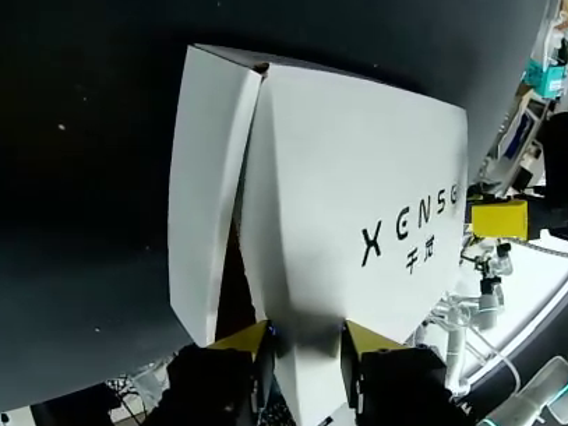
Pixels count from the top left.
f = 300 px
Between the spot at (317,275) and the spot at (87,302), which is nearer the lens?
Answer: The spot at (317,275), by the look of it.
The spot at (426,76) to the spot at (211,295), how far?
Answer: About 8.5 inches.
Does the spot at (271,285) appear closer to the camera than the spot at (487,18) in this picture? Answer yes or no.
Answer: Yes.
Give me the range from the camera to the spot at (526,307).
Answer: Around 131.0 inches.
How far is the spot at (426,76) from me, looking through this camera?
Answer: 7.7 inches, roughly.
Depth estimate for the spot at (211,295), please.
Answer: I'd say 4.5 inches.
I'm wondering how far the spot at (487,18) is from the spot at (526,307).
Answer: About 200.1 inches apart.
